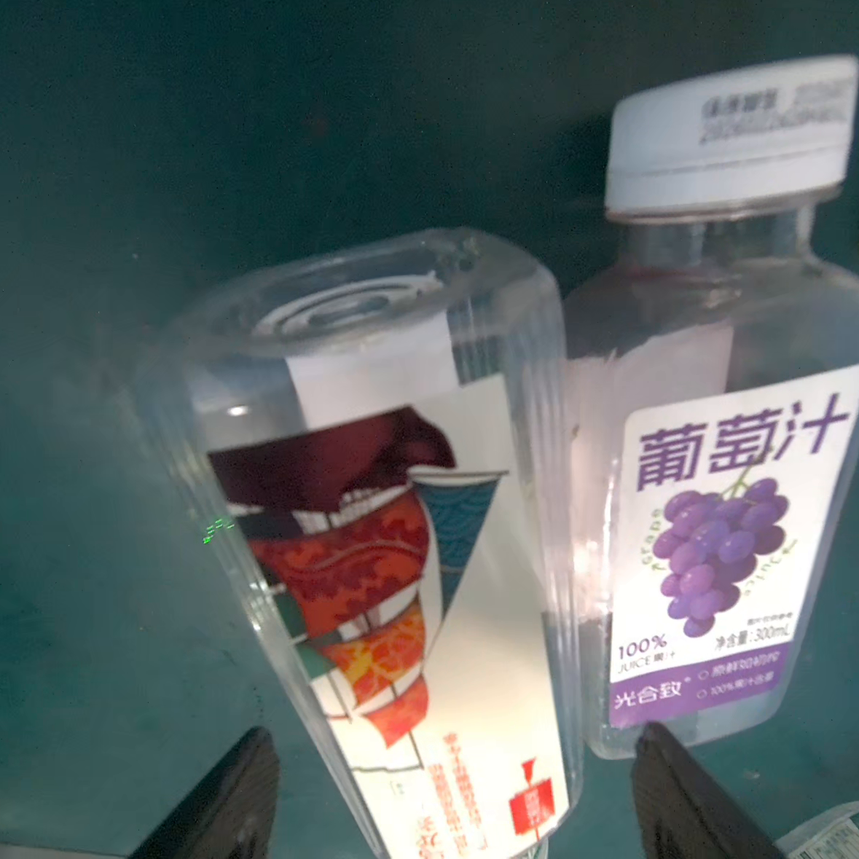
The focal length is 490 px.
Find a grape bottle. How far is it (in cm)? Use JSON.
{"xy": [727, 341], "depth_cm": 9.4}
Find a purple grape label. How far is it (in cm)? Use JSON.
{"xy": [732, 463], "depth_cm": 10.4}
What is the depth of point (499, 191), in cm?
11.1
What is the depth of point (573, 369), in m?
0.102
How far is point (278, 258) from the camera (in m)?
0.110
